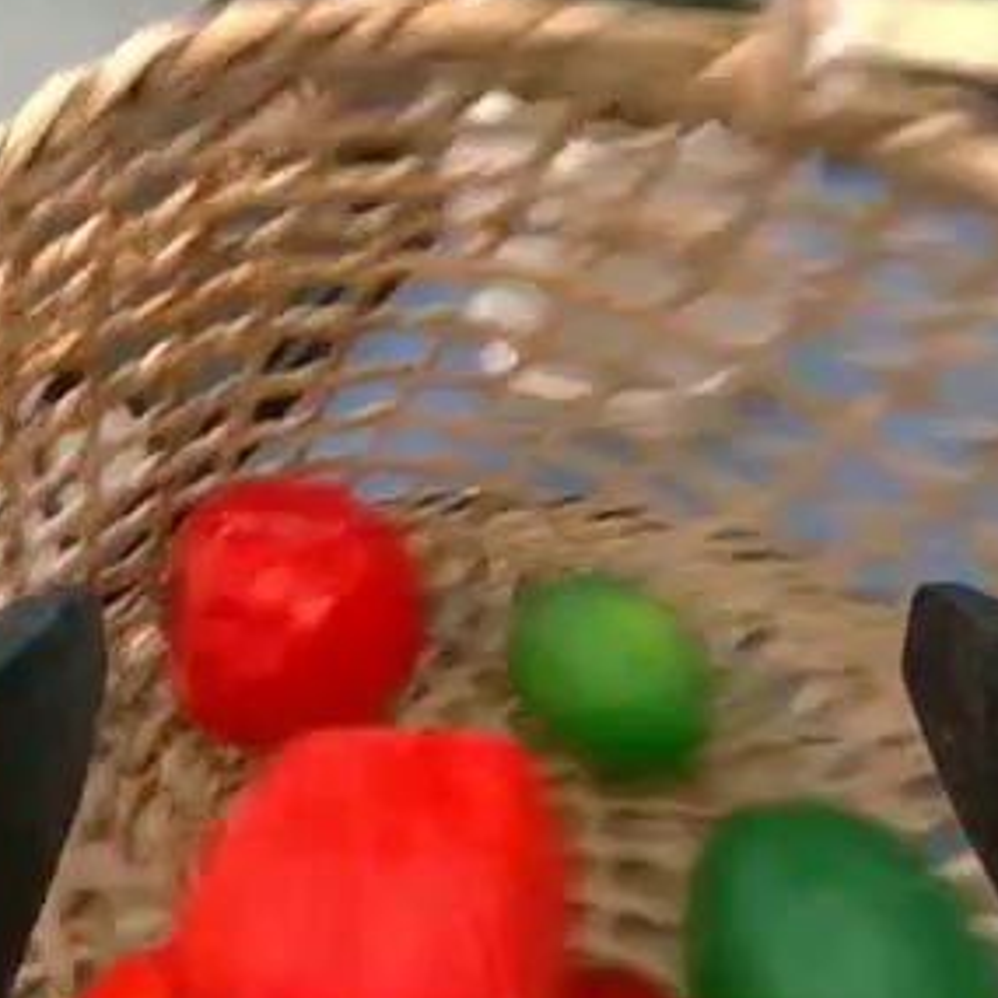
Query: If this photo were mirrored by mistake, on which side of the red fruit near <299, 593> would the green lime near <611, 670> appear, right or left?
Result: left
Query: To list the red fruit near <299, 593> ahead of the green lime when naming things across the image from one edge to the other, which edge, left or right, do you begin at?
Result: left
